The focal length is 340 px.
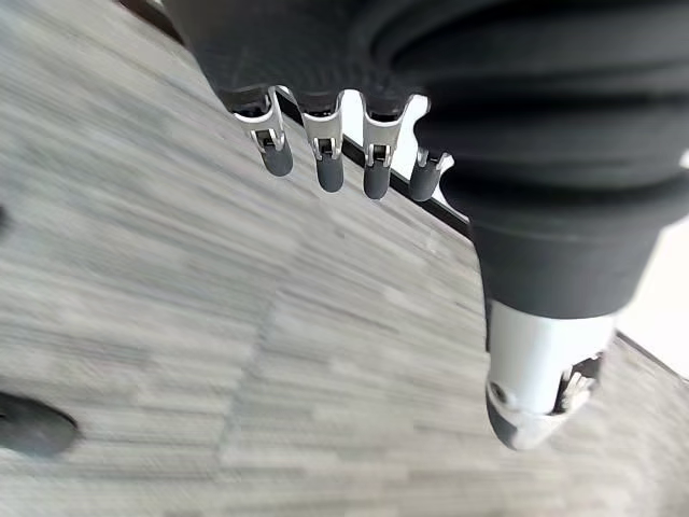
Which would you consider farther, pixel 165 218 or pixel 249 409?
pixel 249 409

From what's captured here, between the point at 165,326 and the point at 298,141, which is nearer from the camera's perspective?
the point at 165,326

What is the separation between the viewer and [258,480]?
0.63 meters

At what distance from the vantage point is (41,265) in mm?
464

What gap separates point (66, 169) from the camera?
0.48m

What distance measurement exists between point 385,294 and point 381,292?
13mm

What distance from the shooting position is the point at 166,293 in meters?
0.54

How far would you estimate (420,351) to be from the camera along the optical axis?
84.2 cm

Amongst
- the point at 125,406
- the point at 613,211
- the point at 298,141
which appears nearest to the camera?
the point at 613,211

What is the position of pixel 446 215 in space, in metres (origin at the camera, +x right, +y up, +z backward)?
(0.240, 0.160, -0.867)

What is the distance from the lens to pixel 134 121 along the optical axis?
0.52m

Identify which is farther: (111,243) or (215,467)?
(215,467)

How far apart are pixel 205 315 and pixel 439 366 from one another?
589mm

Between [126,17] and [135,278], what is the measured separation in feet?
1.30

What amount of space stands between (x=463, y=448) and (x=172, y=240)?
0.88m

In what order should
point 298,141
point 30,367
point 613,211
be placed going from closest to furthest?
point 613,211, point 30,367, point 298,141

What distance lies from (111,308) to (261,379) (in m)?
0.27

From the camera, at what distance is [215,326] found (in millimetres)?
584

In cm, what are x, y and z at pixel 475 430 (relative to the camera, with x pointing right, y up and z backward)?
(34.4, -42.6, -95.3)

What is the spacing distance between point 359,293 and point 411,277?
0.16m

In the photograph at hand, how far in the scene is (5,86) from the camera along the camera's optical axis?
0.44 metres

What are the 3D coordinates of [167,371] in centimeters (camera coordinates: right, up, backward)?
(-29.8, -14.9, -54.6)

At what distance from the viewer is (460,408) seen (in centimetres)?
91.9
